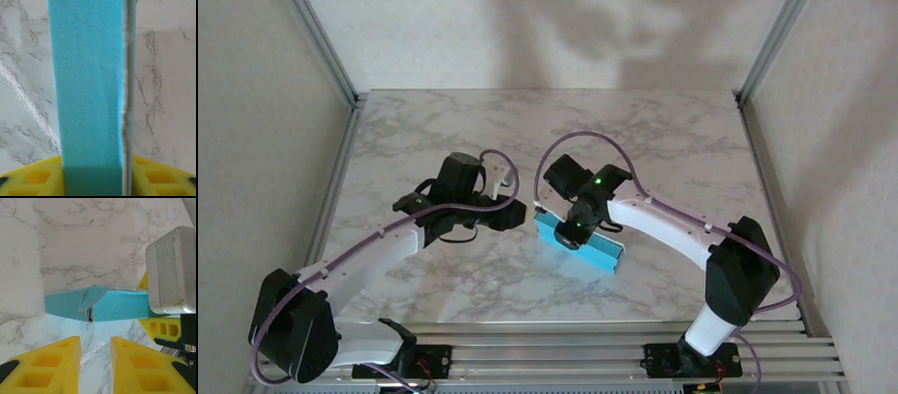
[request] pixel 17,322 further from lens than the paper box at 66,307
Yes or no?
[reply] yes
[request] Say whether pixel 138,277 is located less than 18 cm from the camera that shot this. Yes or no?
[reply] no
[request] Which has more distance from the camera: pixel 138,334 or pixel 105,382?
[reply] pixel 138,334
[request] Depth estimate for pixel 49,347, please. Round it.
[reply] 8 cm
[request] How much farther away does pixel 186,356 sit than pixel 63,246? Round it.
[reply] 13 cm
